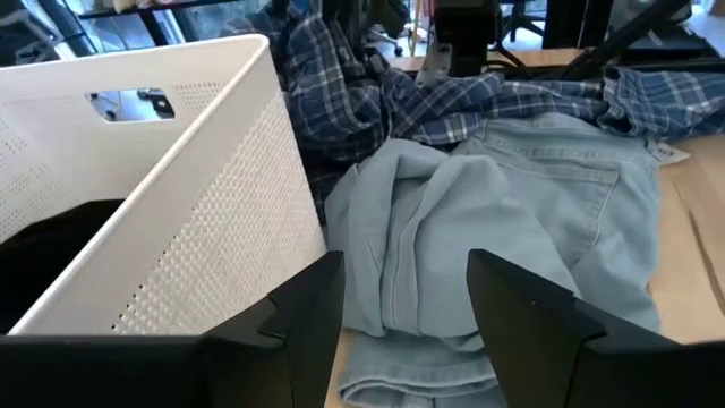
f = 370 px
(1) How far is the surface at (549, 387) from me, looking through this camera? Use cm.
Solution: 6.4 cm, roughly.
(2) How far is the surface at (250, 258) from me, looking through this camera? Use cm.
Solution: 21.2 cm, roughly.
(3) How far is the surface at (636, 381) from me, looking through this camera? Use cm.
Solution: 4.5 cm, roughly.
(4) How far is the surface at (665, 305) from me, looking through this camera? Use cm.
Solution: 31.0 cm, roughly.
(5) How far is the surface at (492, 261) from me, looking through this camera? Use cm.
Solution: 9.3 cm, roughly.
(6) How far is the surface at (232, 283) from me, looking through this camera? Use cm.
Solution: 19.5 cm, roughly.
